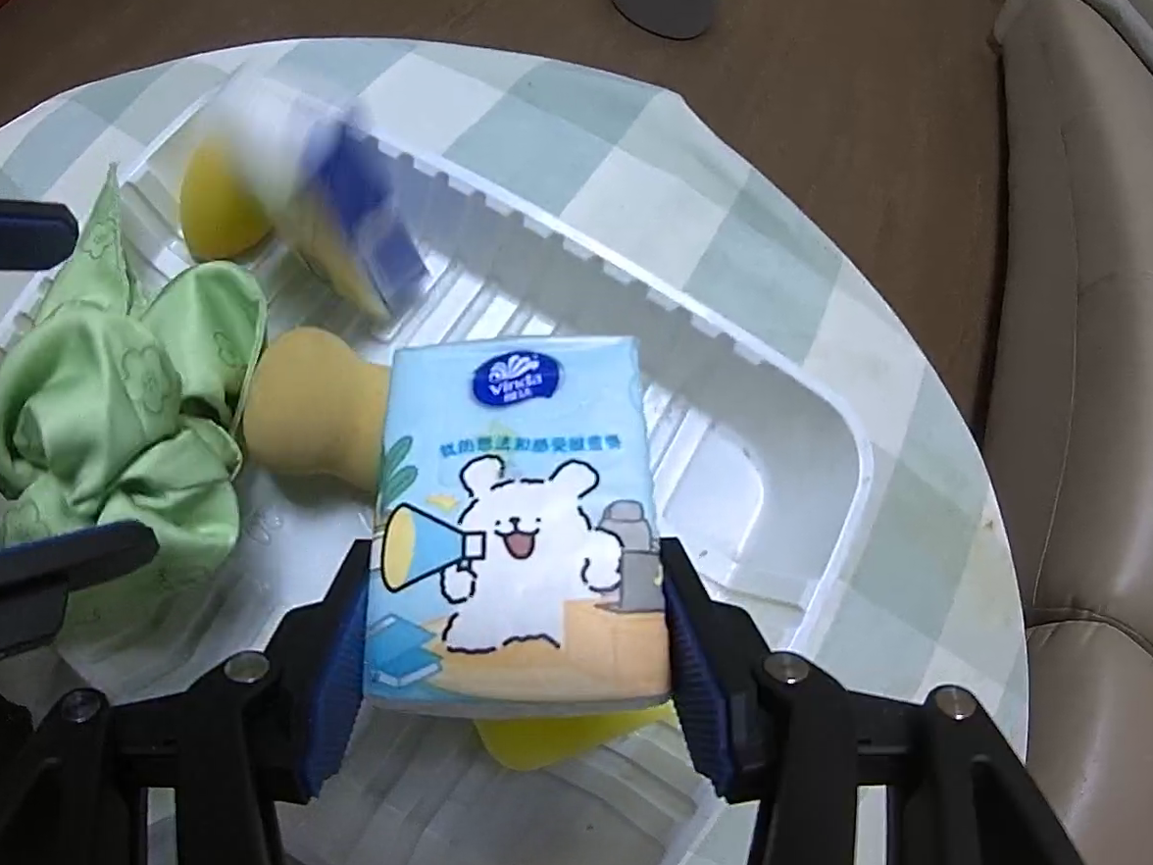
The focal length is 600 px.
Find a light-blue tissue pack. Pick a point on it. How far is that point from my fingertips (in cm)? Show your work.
Where the fingertips would meet: pixel (519, 568), depth ≈ 12.9 cm
Light-blue tissue pack: pixel (515, 550), depth ≈ 10.4 cm
Forward = object depth - fingertip depth = 10.4 - 12.9 = -2.5 cm
Right of the fingertips ≈ -0.1 cm
Down from the fingertips ≈ -1.0 cm
Distance = √(forward² + right² + down²) = √((-2.5)² + (-0.1)² + (-1.0)²) = 2.7 cm
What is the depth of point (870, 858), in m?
0.147
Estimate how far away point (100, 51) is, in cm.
84.8
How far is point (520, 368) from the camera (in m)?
0.128
